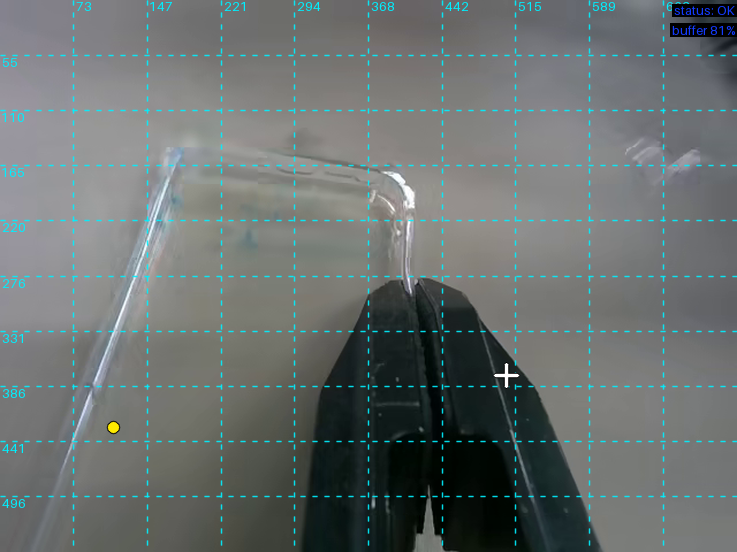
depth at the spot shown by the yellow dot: 3.3 inches
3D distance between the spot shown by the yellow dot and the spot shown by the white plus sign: 2.8 inches
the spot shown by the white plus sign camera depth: 2.6 inches
